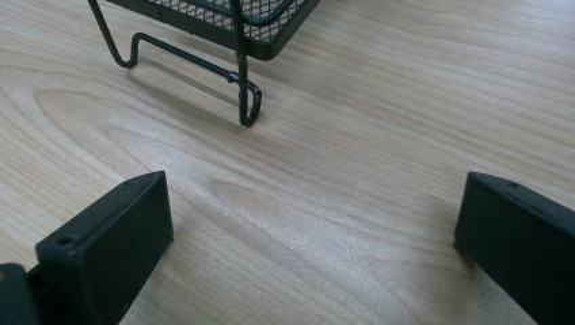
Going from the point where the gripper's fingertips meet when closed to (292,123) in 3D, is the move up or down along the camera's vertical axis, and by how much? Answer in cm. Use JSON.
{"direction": "up", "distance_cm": 2.1}

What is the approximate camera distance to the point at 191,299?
0.088 m

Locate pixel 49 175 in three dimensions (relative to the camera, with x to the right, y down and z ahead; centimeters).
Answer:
(-8.7, 0.5, 10.7)

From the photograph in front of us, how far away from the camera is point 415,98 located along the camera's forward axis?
0.394 feet

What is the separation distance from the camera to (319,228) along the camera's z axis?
0.097 m

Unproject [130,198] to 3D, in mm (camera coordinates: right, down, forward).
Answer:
(-35, 8, 66)

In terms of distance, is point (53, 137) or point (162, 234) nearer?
point (162, 234)

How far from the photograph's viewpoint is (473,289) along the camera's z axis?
88 mm

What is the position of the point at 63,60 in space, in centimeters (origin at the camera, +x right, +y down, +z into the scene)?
(-10.1, -4.6, 13.1)

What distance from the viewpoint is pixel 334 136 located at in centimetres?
11.2

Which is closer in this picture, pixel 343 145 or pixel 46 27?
pixel 343 145

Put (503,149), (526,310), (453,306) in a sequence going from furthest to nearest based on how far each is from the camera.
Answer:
(503,149)
(453,306)
(526,310)

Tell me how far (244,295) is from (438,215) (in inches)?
2.68

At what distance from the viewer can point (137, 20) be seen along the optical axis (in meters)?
0.143

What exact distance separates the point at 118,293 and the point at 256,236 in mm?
43

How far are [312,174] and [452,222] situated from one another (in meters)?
0.049

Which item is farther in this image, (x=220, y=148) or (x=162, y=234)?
(x=220, y=148)

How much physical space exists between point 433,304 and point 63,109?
0.501 feet

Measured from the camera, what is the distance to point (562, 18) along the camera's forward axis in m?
0.139

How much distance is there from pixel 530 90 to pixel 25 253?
197 millimetres

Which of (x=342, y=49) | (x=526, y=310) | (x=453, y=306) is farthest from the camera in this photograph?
(x=342, y=49)

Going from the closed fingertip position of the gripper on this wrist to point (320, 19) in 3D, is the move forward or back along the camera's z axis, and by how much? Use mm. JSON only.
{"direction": "forward", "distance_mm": 29}

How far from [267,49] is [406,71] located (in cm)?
7.2

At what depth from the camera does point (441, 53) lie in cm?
13.1

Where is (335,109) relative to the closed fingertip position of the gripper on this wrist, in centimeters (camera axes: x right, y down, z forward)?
(1.1, -2.8, 0.6)

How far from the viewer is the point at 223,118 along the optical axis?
0.382 feet

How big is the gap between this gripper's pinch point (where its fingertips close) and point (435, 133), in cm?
5.1
